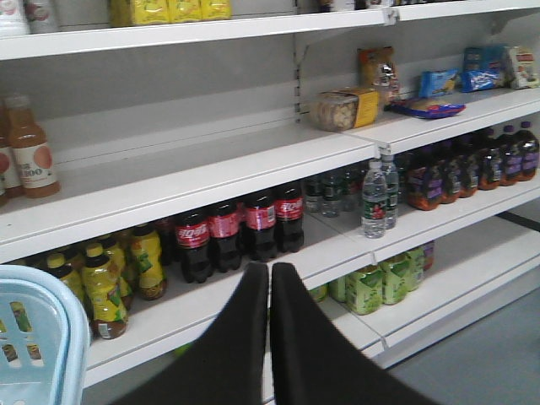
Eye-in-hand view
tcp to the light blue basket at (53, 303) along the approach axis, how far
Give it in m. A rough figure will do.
0.11
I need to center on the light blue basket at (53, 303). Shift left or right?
left
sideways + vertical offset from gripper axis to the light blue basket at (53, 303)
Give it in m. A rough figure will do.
left 0.13, down 0.08
